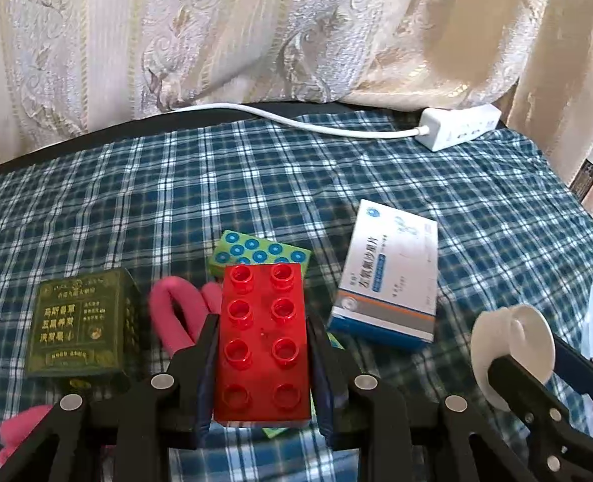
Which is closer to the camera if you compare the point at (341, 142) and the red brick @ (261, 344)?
The red brick @ (261, 344) is closer to the camera.
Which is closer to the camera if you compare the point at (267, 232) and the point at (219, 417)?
The point at (219, 417) is closer to the camera.
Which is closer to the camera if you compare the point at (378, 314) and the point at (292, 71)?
The point at (378, 314) is closer to the camera.
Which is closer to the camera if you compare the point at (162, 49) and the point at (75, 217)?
The point at (75, 217) is closer to the camera.
